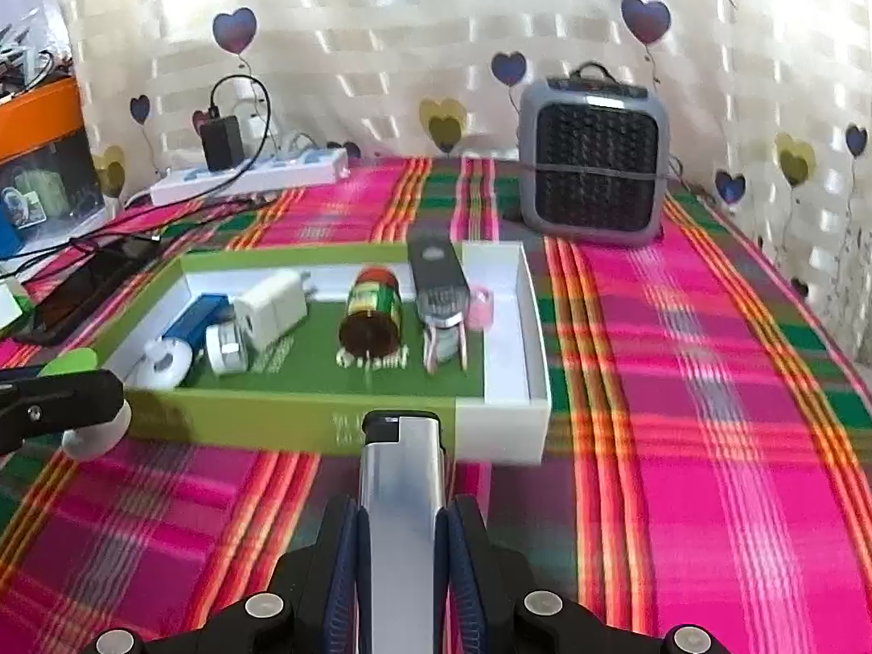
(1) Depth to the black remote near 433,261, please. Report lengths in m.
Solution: 0.265 m
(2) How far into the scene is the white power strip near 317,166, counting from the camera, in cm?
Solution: 51.5 cm
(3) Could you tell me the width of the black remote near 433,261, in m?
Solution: 0.025 m
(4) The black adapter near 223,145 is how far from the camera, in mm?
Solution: 528 mm
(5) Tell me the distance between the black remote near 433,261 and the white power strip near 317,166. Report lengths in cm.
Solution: 32.5 cm
